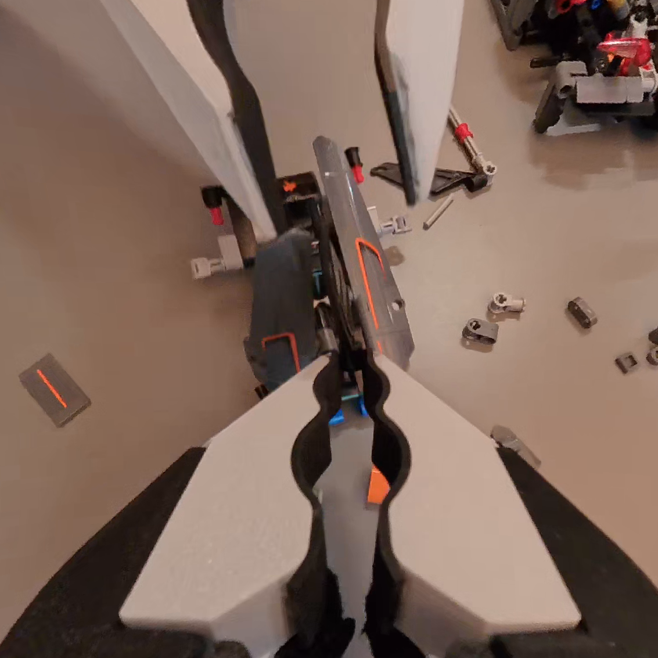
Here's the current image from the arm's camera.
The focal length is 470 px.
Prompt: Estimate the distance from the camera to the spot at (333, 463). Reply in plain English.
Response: The depth of the spot at (333, 463) is 0.196 m.

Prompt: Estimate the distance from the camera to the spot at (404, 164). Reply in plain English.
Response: The depth of the spot at (404, 164) is 0.098 m.

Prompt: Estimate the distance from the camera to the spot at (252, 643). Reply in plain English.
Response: The depth of the spot at (252, 643) is 0.062 m.

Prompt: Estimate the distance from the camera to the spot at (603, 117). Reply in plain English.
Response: The depth of the spot at (603, 117) is 0.274 m.

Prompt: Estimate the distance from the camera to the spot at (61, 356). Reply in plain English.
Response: The depth of the spot at (61, 356) is 0.223 m.

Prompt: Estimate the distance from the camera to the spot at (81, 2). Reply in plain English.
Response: The depth of the spot at (81, 2) is 0.327 m.

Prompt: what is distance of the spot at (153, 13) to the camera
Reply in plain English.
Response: Along the camera's viewing axis, the spot at (153, 13) is 0.091 m out.

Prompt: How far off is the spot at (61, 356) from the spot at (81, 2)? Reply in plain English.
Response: The vector from the spot at (81, 2) to the spot at (61, 356) has a length of 0.232 m.

